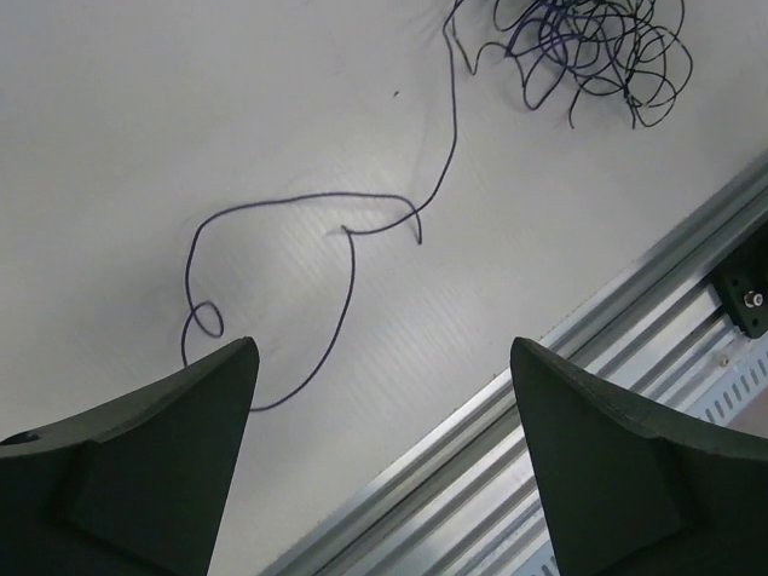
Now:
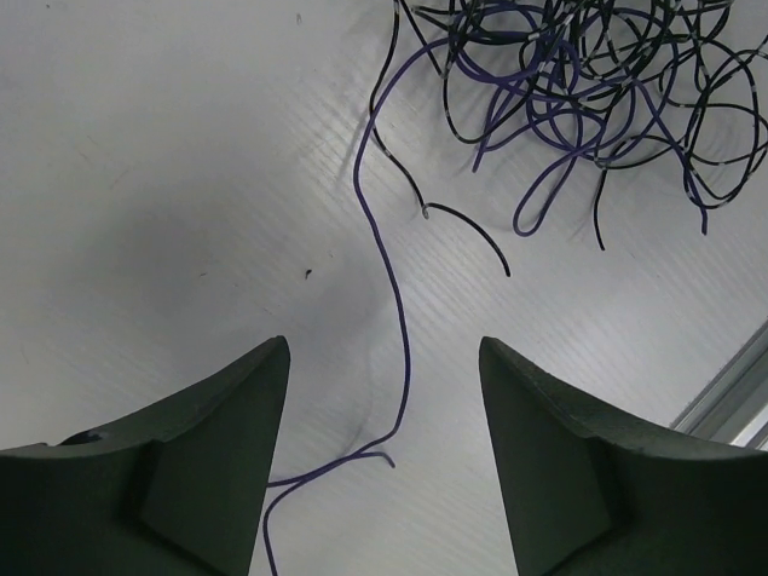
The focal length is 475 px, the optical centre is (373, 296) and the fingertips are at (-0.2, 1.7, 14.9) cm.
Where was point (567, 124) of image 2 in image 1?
[560, 49]
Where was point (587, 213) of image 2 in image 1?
[565, 115]
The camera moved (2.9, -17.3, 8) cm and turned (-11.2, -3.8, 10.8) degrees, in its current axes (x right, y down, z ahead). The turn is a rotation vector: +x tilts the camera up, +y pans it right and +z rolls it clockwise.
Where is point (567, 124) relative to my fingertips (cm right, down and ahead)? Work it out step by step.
Same point in image 1: (560, 49)
Lens distortion: small
Without the rotation = (560, 49) rotated by (11.2, 3.8, -10.8) degrees = (559, -135)
Shift in y = -135 − 124 = -259 px
Pixels from centre = -135 − 296 = -431 px
Depth = (focal length × move down − pixels from centre × move ahead) / shift = (475 × (-17.3) − (-431) × 8) / (-259) = (-8217.5 − (-3448)) / (-259) = -4769.5 / (-259) = 18.4 cm
Right of the camera ≈ 7.7 cm
Down from the camera ≈ -6.8 cm
Offset = (right, down, depth) − fingertips = (7.7, -6.8, 18.4) − (-0.2, 1.7, 14.9) = (7.9, -8.5, 3.5) cm
Between the fingers? no
